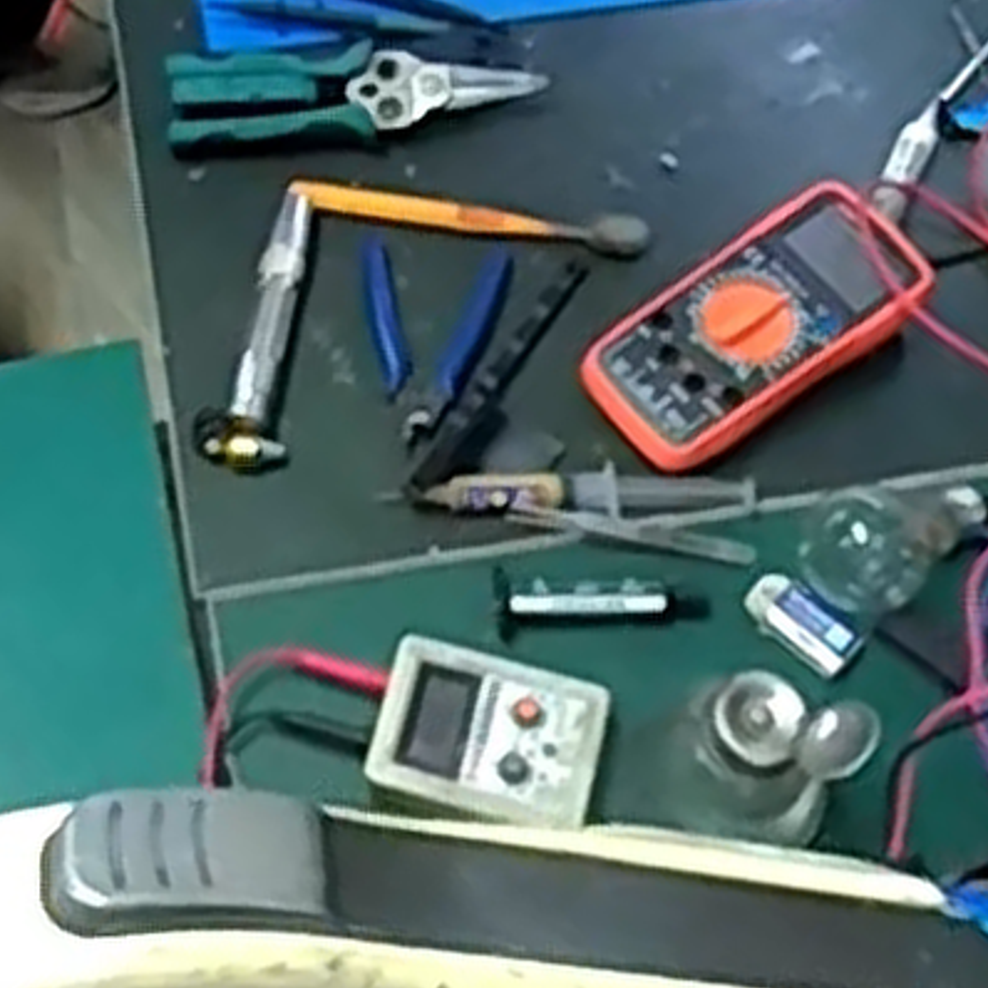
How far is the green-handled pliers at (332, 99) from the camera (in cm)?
96.1
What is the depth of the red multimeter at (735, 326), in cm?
87.6
